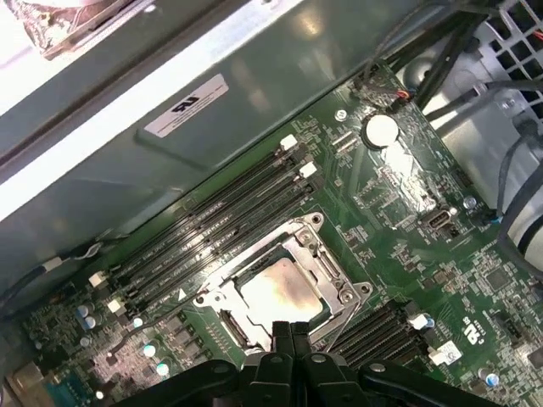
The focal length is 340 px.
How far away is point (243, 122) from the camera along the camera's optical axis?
17.0 cm

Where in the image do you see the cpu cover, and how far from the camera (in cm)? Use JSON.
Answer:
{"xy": [316, 259], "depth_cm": 21.5}

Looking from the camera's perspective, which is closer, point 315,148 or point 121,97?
point 121,97

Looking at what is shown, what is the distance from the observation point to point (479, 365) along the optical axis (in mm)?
219

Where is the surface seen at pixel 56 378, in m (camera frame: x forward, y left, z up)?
(0.225, 0.144, -0.116)

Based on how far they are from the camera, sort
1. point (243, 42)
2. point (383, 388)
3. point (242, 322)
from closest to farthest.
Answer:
point (243, 42) → point (383, 388) → point (242, 322)

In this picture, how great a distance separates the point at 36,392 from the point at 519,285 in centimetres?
31.8

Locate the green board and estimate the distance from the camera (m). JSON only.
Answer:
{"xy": [408, 247], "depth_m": 0.219}

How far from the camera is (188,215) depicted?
22.3 cm

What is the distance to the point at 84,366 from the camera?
22.8 centimetres

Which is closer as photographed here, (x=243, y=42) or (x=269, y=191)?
(x=243, y=42)

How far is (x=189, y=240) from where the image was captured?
223 millimetres

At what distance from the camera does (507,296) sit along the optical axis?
217 mm

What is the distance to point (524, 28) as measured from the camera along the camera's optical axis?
0.626 feet

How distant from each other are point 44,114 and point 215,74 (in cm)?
4.9

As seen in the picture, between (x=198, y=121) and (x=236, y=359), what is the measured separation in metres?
0.164

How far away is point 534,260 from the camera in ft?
0.739

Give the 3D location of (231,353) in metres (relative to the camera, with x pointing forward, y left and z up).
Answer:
(0.224, 0.026, -0.098)

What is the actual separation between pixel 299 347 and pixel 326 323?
0.319 ft
